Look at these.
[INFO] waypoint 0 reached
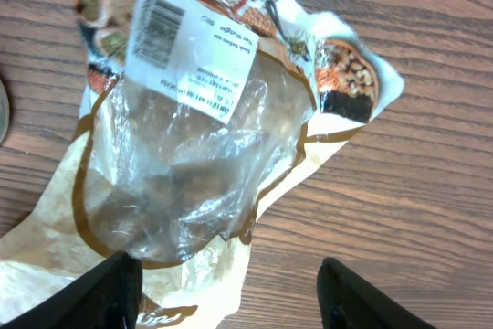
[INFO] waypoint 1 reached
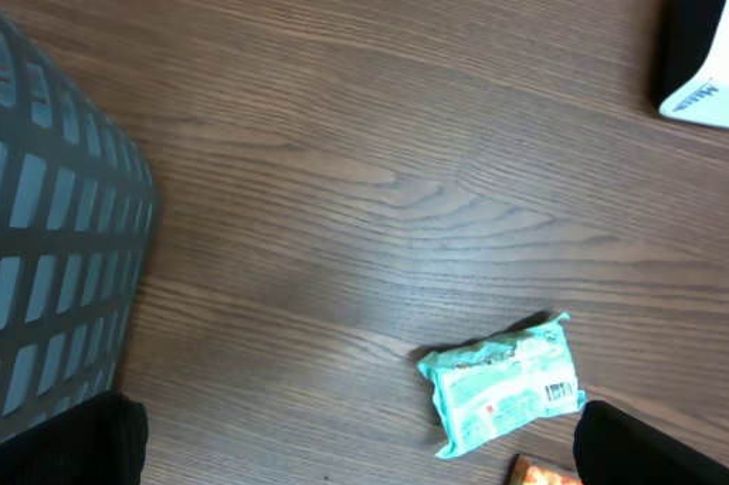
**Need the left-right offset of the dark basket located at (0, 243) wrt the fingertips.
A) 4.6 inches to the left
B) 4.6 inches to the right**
A

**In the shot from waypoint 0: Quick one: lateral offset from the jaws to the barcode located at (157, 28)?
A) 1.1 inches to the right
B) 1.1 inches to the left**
B

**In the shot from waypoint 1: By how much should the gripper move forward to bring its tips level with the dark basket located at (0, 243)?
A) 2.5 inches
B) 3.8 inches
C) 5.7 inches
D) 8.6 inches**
A

